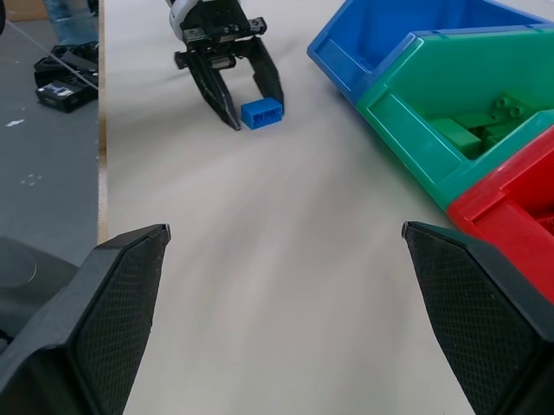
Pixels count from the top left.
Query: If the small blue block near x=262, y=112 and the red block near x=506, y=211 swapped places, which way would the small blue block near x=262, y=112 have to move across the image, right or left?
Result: Right.
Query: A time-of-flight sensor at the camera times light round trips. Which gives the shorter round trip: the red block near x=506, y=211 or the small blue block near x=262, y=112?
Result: The red block.
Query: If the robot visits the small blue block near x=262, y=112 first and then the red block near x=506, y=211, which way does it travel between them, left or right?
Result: Right.
